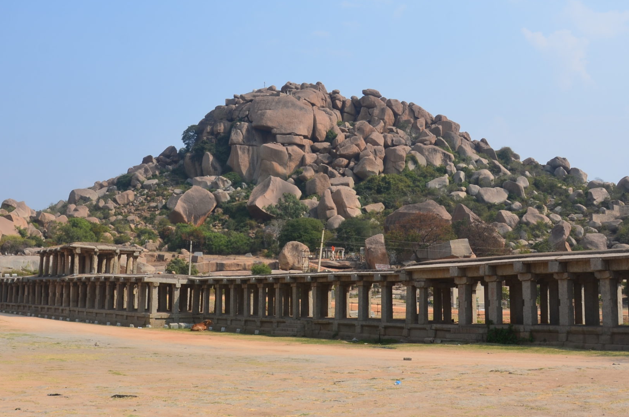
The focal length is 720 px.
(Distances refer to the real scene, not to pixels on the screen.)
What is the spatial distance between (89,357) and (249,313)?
22.4m

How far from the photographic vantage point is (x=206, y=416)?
1075cm

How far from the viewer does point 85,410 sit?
11055mm

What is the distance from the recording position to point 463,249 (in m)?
68.3

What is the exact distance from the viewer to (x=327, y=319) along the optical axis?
3795 centimetres

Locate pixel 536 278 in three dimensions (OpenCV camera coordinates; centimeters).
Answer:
(999, 314, 3328)

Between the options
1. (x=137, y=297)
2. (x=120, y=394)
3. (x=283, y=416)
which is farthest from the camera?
(x=137, y=297)

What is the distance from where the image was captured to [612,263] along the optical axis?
2506 centimetres

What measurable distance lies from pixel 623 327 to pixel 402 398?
15.4 m

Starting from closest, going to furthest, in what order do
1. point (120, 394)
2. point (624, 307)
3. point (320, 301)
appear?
point (120, 394) < point (320, 301) < point (624, 307)

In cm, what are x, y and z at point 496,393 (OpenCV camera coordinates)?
(327, 335, 1343)

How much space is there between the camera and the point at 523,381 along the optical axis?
15337mm

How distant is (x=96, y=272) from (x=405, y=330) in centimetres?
3642

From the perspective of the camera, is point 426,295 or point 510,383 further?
point 426,295

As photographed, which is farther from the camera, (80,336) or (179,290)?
(179,290)

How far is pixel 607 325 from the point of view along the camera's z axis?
24852 millimetres

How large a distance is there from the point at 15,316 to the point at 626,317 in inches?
2005

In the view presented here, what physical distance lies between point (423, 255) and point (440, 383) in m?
60.6

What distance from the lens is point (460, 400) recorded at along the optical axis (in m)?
12.7

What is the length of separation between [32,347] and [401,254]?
5606 centimetres

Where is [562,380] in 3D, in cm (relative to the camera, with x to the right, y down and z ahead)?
(512, 355, 1544)

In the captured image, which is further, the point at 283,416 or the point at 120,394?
the point at 120,394

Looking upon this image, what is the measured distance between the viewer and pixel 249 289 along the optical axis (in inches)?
1770
